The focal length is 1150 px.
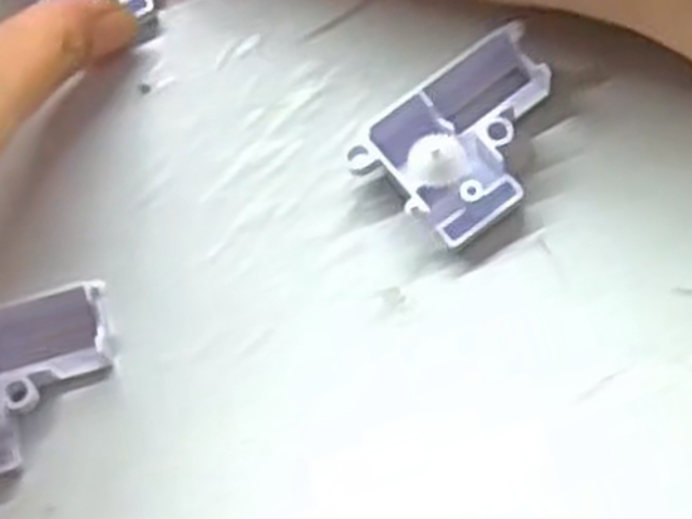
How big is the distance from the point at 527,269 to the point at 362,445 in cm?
5.6

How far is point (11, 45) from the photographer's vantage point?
0.837ft

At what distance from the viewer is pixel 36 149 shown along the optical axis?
29.5 centimetres

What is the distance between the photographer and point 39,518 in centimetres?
25.4

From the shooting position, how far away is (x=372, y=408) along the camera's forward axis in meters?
0.259

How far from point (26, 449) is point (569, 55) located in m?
0.158

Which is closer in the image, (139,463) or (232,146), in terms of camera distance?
(139,463)

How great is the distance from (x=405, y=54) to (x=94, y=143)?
81mm

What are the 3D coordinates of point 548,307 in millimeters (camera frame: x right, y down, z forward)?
(47, 11, 265)

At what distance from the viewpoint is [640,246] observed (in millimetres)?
269

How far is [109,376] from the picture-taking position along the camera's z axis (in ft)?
0.874

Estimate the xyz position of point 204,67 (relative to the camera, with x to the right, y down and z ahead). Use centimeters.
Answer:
(-3.6, -4.9, 29.7)

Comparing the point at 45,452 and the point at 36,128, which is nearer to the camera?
the point at 45,452

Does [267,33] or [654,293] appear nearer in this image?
[654,293]

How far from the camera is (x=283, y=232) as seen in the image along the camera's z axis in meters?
0.278

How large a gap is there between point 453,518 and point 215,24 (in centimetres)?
14.0

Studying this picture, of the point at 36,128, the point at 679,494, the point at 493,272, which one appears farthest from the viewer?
the point at 36,128

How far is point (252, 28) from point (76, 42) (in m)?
0.047

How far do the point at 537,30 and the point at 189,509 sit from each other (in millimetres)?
143

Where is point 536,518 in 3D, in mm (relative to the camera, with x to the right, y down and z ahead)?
(41, 56, 246)

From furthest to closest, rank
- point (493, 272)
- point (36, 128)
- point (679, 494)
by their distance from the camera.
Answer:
point (36, 128) → point (493, 272) → point (679, 494)

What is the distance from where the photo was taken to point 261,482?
25.5cm

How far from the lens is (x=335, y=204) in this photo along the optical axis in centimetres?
27.9
